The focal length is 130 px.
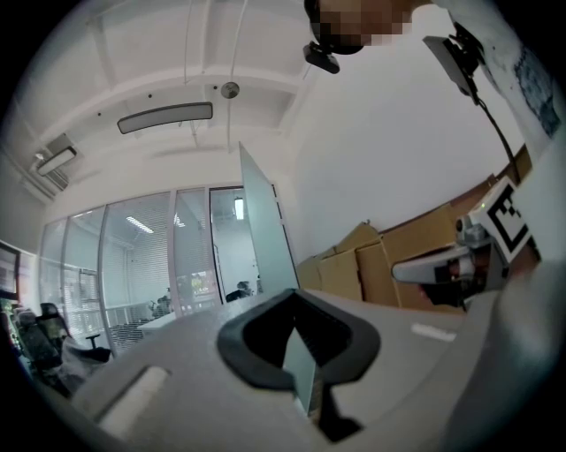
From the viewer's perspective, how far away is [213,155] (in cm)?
162.8

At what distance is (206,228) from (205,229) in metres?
0.021

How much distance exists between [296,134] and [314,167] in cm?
73.9

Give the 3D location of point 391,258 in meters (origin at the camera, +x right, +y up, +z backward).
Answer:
(0.402, -0.127, -0.431)

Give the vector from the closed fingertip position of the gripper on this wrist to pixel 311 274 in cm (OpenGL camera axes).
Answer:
(21.6, -39.7, -104.7)

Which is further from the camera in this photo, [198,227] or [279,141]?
[279,141]

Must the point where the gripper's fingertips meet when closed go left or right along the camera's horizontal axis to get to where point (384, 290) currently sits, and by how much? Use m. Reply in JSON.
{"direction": "right", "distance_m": 0.439}

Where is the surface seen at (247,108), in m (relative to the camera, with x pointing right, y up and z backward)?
(-0.642, 1.901, -1.696)

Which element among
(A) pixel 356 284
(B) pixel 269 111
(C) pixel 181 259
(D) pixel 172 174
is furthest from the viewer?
(B) pixel 269 111

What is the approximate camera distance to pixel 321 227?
1.323 metres

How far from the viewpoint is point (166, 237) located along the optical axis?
1131 millimetres

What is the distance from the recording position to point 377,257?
56.4 cm

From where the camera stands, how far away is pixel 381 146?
26.77 inches

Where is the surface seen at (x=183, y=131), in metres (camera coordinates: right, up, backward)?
(-1.704, 1.547, -1.601)

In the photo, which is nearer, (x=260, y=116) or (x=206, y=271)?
(x=206, y=271)

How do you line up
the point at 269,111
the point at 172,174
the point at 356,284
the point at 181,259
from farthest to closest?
the point at 269,111, the point at 172,174, the point at 181,259, the point at 356,284

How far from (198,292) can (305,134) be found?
2.140 meters

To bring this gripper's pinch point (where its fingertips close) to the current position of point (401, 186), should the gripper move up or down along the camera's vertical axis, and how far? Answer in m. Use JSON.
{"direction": "up", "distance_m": 0.275}

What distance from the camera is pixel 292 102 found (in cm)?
166.4

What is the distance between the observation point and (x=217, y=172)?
156.5 centimetres

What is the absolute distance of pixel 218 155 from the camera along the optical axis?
165.5 centimetres

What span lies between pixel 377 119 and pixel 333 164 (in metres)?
0.518

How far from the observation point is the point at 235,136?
6.149 feet

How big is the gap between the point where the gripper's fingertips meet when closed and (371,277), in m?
0.648

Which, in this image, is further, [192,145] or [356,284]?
[192,145]

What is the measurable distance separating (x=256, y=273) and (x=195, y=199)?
1106mm

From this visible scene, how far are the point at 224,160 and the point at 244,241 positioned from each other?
3.895ft
